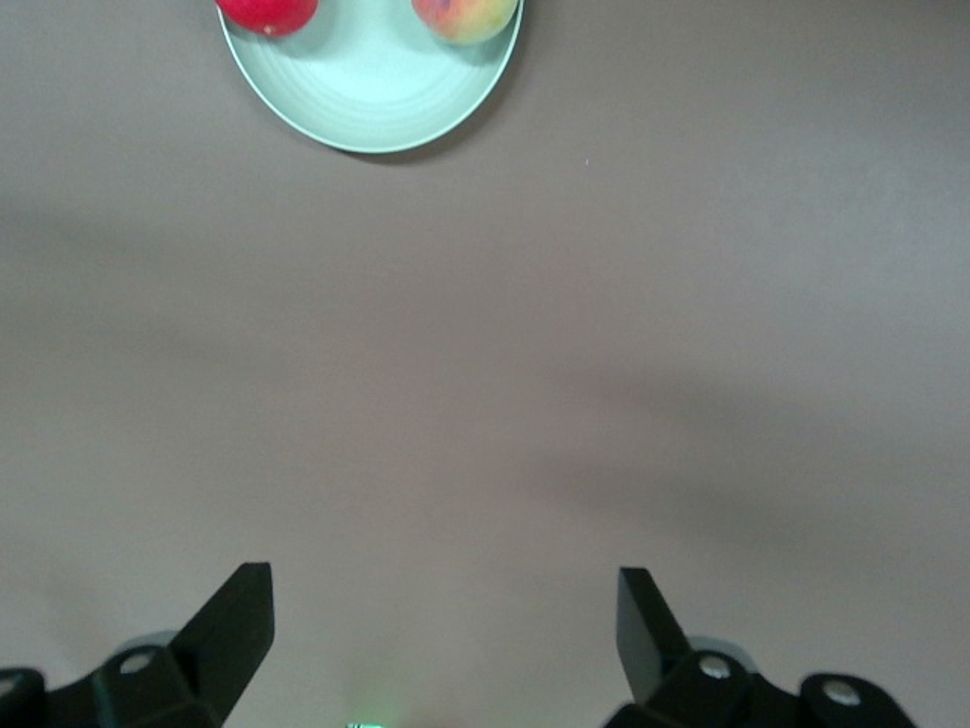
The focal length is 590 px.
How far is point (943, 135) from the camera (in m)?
0.451
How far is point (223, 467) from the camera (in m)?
0.560
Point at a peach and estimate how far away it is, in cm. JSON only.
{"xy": [449, 26], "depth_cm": 39.9}
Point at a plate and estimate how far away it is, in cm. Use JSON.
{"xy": [361, 79], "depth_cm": 45.7}
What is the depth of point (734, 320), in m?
0.498
